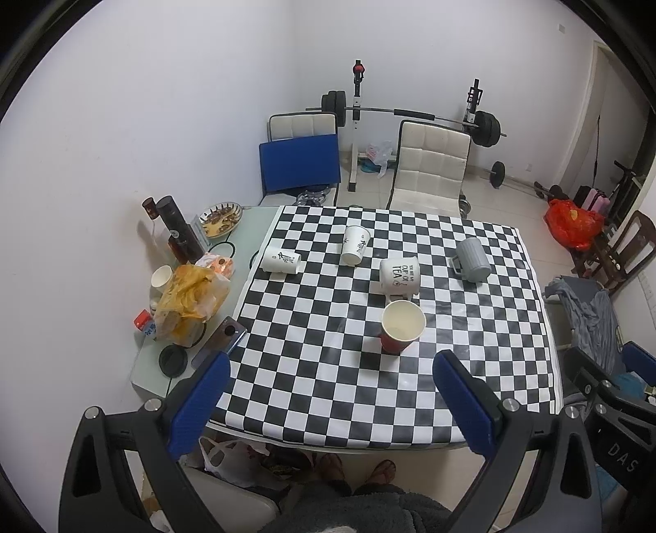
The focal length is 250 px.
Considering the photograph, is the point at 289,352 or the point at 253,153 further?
the point at 253,153

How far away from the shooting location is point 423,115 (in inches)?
64.13

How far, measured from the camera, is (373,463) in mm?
940

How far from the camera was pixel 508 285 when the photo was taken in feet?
2.044

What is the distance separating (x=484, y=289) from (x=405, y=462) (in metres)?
0.892

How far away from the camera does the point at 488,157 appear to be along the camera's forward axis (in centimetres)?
211.2

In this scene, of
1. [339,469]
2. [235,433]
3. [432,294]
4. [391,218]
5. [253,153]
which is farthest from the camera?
[253,153]

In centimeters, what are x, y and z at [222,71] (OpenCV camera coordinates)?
(-43.3, -83.6, 70.7)

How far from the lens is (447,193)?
131.9cm

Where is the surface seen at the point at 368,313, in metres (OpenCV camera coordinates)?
(0.095, 0.088, 0.601)

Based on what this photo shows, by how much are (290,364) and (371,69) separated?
2.320 metres

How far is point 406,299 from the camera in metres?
0.612

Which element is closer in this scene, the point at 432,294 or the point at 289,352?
the point at 289,352

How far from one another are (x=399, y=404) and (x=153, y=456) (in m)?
0.516

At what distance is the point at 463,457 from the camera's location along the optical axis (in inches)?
34.90

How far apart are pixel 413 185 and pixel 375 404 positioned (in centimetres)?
125.3

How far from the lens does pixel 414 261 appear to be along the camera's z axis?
0.568 meters
